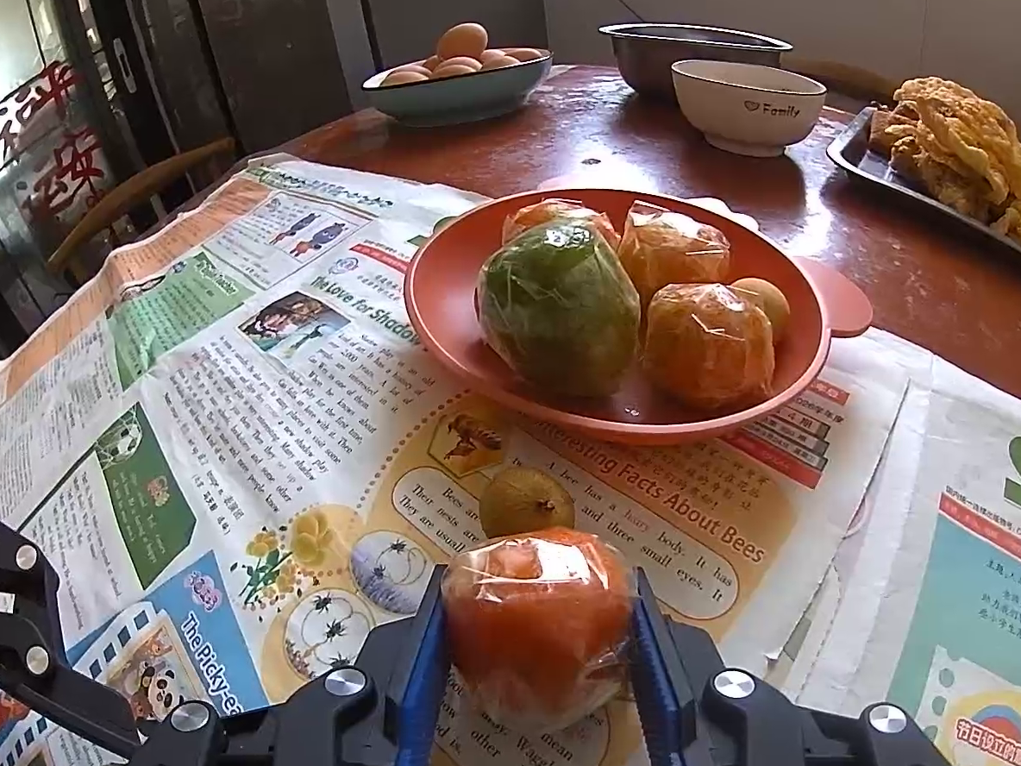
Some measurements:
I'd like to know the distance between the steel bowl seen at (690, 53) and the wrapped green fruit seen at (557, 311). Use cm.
Roughly 37.7 cm in a straight line.
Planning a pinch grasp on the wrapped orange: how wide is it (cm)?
I'd put it at 3.5 cm.
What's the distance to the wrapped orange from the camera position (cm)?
About 9.2 cm.
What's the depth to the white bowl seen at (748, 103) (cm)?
Approximately 26.3 cm.
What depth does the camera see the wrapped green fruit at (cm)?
Roughly 13.3 cm from the viewpoint.
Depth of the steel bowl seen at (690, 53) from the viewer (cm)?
Its depth is about 33.3 cm.
